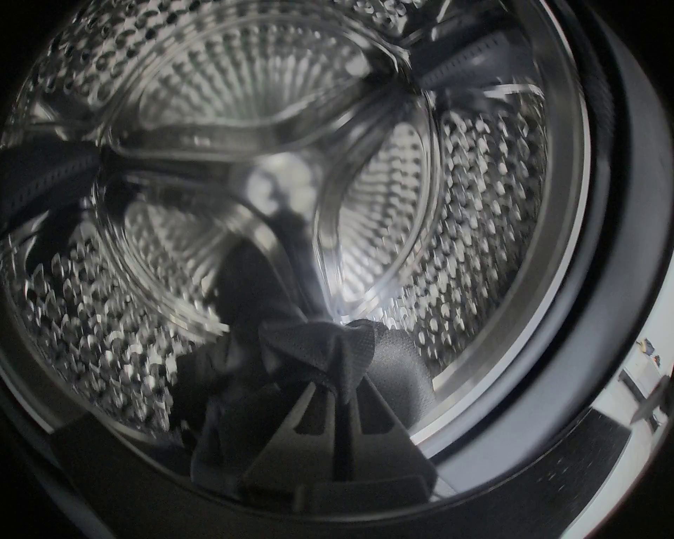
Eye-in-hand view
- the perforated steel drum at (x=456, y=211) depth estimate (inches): 9.5
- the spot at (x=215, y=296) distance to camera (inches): 9.2
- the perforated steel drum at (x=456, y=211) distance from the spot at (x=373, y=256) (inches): 5.9
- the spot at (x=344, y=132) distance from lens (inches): 7.1
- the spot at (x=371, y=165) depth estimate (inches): 8.4
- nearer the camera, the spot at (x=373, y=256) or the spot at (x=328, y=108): spot at (x=328, y=108)
